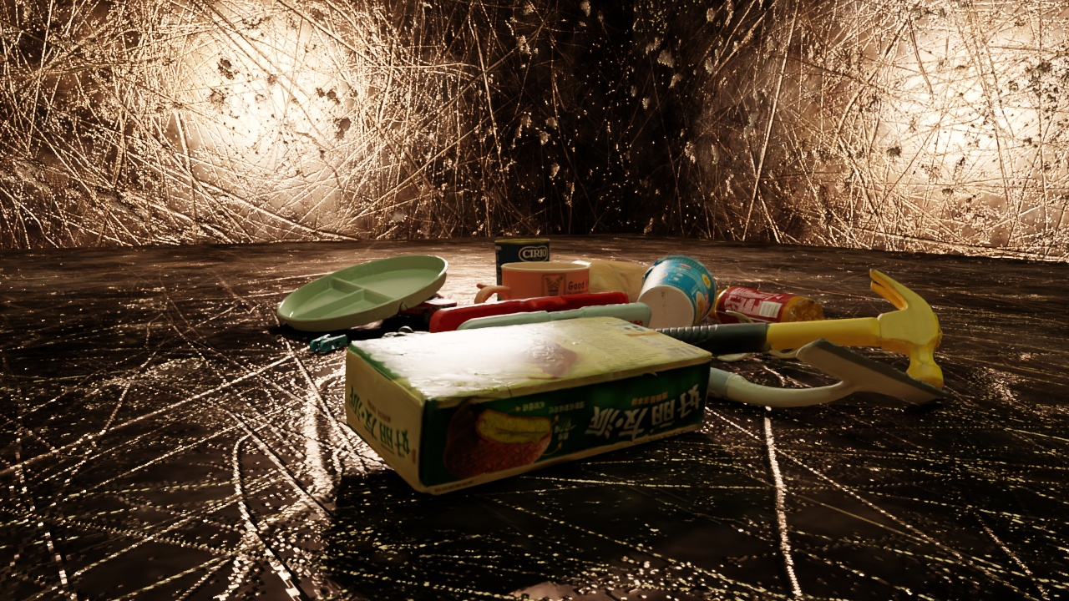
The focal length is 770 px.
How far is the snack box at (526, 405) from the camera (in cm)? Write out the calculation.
Edges: (345, 421), (708, 387)
Physical span ≈ 25.4 cm
Span in the image = √((708 − 345)² + (421 − 387)²) = 365 px
Depth = focal length × physical span / span in the image = 770 × 25.4 / 365 = 53.6 cm
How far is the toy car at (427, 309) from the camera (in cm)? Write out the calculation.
Edges: (398, 313), (456, 301)
Physical span ≈ 8.1 cm
Span in the image = √((456 − 398)² + (313 − 301)²) = 59 px
Depth = focal length × physical span / span in the image = 770 × 8.1 / 59 = 105.7 cm
